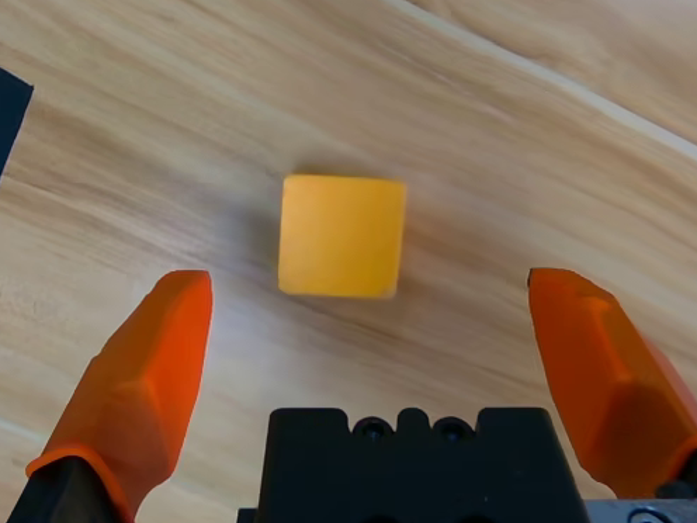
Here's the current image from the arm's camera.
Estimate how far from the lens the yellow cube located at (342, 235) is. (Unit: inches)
7.3

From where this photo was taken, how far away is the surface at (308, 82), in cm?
20.7

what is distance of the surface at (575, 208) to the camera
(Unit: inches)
8.7

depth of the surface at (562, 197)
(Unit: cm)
21.9

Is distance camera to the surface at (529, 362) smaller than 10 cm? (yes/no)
No

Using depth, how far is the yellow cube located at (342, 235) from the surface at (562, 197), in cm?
9.5

